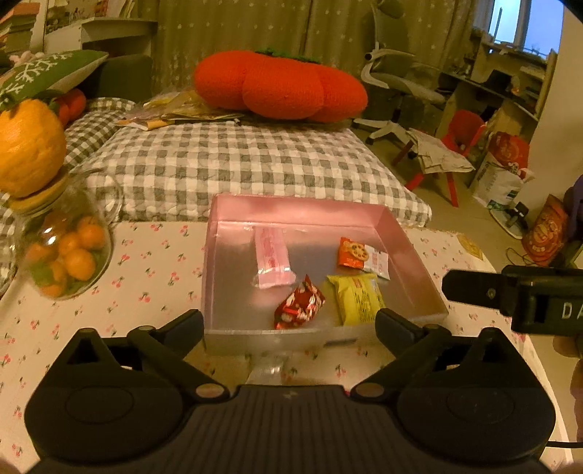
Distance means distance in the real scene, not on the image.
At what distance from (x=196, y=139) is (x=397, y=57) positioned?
1.724 m

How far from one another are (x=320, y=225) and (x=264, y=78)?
0.868 feet

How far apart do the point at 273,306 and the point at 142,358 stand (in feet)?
0.714

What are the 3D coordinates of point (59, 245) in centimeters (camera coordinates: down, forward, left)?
(-0.2, 22.3, 25.7)

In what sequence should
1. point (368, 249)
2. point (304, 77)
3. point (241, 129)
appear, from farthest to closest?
point (241, 129) → point (304, 77) → point (368, 249)

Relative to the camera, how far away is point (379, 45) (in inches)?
52.25

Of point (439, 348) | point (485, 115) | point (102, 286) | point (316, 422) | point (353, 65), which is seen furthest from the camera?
point (353, 65)

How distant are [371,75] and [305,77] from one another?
144.3cm

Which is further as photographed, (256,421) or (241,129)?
(241,129)

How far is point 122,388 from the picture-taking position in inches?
2.06

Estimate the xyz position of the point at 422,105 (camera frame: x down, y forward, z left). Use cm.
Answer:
(-116.0, 179.7, -109.4)

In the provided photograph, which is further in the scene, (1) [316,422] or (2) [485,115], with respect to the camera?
(2) [485,115]

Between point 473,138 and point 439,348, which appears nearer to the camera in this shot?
point 439,348

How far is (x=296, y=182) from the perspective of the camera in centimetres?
38.7

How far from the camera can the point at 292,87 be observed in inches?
15.63

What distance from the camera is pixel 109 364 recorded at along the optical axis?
6.1 centimetres

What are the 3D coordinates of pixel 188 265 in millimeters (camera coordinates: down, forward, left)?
(21, 311, 122)

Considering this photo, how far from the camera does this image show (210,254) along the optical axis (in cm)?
28.4

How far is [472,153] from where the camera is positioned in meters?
1.453

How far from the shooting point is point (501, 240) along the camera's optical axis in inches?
44.72

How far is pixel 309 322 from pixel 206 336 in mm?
111

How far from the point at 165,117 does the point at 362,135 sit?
1.641 metres

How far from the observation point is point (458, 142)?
1.220 meters
